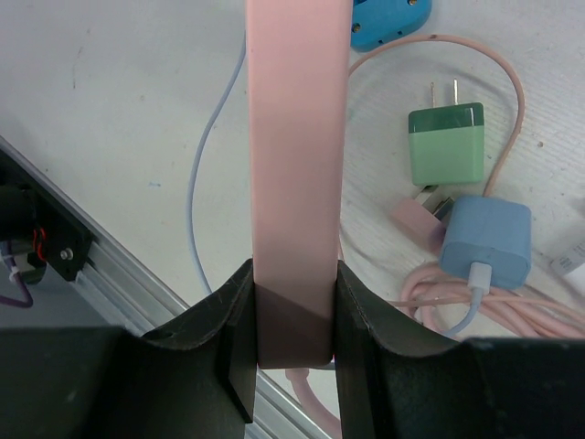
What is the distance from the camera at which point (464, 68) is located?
0.218m

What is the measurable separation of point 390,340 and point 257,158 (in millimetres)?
59

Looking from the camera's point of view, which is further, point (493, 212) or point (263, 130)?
point (493, 212)

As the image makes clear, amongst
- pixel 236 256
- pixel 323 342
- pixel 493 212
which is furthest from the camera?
pixel 236 256

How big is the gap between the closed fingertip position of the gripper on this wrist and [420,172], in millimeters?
111

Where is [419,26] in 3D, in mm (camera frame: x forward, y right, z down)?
(221, 74, -123)

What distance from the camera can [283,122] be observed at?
9.8cm

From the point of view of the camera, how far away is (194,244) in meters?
0.331

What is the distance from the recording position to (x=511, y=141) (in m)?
0.213

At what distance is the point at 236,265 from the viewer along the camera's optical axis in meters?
0.315

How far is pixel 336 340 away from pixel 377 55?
19.3 centimetres

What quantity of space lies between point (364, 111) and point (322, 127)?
16.3 centimetres

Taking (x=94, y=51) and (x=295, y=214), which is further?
(x=94, y=51)

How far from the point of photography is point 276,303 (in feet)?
0.383

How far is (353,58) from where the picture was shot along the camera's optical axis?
0.803 ft

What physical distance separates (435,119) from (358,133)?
58mm

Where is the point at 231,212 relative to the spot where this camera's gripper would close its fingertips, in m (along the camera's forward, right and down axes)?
(0.159, -0.057, -0.029)

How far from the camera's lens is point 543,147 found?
0.681 feet

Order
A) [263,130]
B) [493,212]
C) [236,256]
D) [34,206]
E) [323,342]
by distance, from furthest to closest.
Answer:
[34,206], [236,256], [493,212], [323,342], [263,130]

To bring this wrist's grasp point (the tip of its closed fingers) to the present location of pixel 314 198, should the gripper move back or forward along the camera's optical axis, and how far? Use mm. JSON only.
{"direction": "back", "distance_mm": 44}

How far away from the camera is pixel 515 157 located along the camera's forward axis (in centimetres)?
21.4

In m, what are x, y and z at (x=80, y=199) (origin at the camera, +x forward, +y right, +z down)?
(0.391, -0.240, -0.028)

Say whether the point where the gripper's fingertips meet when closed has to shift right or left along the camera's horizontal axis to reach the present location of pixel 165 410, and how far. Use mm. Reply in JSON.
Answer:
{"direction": "left", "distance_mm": 18}

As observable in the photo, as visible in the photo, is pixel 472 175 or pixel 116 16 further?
pixel 116 16

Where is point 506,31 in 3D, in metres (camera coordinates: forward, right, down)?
(0.206, 0.120, -0.112)

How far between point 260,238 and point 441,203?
16.3 cm

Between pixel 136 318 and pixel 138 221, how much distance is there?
0.343 ft
